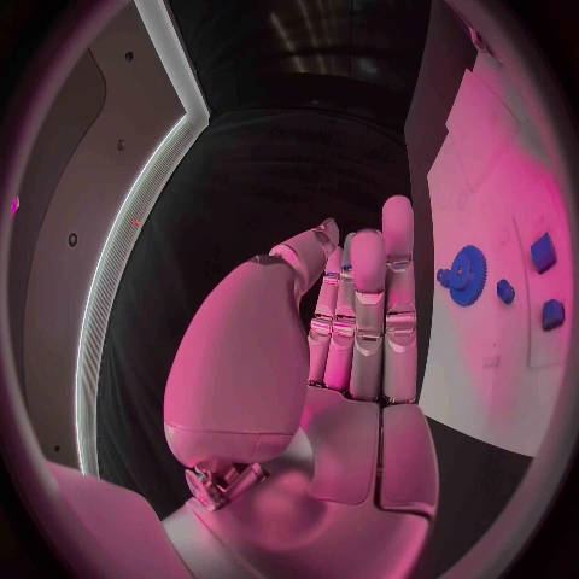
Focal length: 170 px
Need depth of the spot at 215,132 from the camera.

106.2 cm

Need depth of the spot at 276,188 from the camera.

63.8 cm

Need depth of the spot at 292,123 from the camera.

75.4 cm

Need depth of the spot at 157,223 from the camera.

90.9 cm

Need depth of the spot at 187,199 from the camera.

84.5 cm

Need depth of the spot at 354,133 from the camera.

60.7 cm

